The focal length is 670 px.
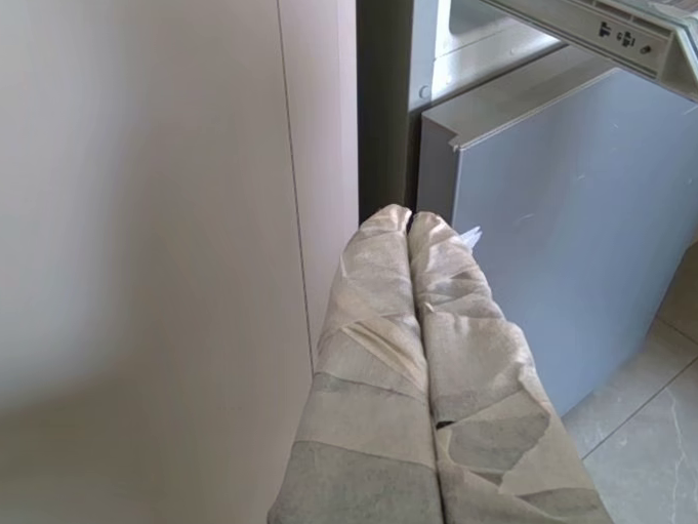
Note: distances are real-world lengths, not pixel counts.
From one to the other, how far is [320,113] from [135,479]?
0.39m

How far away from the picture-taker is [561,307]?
2.829 ft

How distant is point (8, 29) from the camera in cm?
34.4

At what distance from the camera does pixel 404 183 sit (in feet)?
1.98

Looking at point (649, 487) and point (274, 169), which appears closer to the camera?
point (274, 169)

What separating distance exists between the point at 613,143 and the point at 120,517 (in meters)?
0.62

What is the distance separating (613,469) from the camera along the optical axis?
46.39 inches

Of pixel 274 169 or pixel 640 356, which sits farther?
pixel 640 356

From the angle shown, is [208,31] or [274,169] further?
[274,169]

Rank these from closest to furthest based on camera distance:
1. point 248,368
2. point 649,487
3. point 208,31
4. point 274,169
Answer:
1. point 208,31
2. point 274,169
3. point 248,368
4. point 649,487

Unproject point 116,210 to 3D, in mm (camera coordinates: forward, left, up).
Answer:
(449, 156, 35)

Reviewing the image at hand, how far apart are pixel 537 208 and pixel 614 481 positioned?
0.72 meters

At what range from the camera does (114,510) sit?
0.64 metres

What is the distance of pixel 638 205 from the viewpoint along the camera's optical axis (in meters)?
0.84

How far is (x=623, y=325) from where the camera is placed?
111.5cm

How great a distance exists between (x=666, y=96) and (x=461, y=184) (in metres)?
0.32

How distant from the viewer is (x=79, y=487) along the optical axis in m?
0.59

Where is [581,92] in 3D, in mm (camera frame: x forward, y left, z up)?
(594, -206, 150)

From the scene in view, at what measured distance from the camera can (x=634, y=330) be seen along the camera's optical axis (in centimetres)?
117.4

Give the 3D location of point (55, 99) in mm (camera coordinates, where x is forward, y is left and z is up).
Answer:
(380, 167, 92)

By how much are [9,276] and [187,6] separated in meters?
0.20

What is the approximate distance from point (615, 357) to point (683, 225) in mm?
292

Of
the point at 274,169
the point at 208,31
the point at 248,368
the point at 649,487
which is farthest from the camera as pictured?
the point at 649,487
